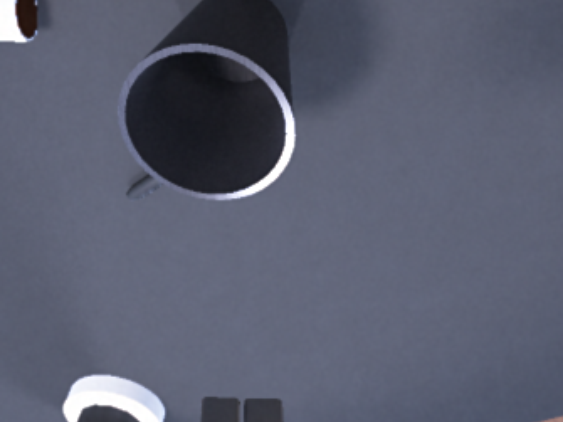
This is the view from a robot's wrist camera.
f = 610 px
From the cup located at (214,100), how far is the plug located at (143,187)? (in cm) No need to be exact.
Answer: That's roughly 9 centimetres.
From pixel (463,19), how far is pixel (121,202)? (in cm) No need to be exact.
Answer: That's roughly 23 centimetres.
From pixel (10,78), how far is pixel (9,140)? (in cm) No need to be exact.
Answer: That's roughly 5 centimetres.
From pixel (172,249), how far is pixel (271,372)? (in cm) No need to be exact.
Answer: That's roughly 15 centimetres.
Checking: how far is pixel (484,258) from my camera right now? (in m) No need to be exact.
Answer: I'd estimate 0.39 metres.
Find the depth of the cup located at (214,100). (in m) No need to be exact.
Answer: Its depth is about 0.31 metres.
